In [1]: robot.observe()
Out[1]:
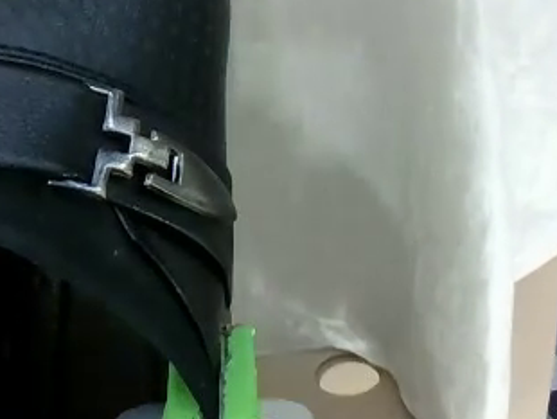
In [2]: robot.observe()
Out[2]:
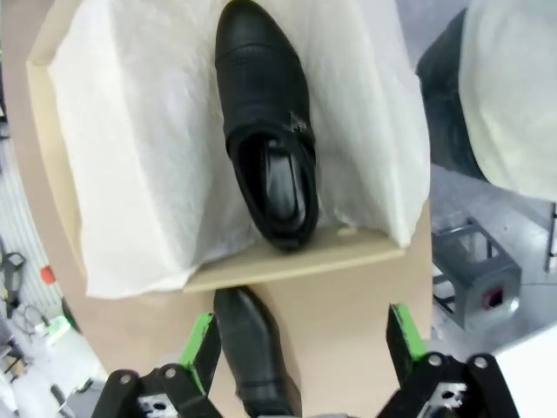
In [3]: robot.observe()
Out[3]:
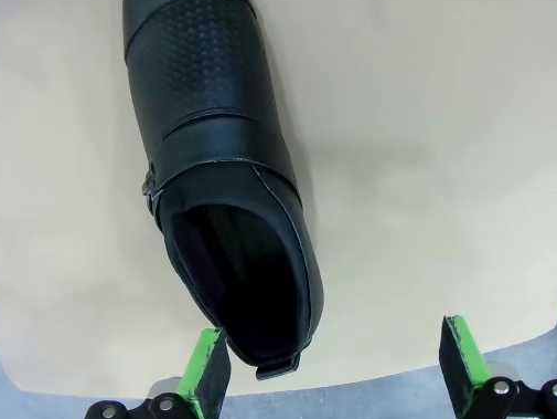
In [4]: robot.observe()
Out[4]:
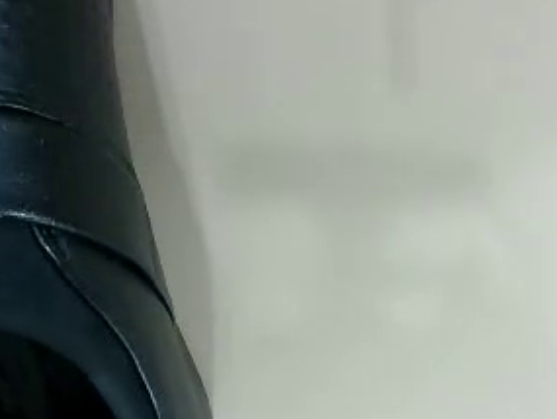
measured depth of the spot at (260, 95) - 8.3 in
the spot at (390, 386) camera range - 9.4 in
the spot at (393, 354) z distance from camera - 9.3 in
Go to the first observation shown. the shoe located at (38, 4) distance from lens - 4.2 in
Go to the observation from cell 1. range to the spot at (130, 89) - 4.5 in
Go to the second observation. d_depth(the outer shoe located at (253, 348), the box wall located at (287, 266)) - 3.9 in
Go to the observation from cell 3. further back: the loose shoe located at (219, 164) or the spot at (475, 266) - The spot at (475, 266)
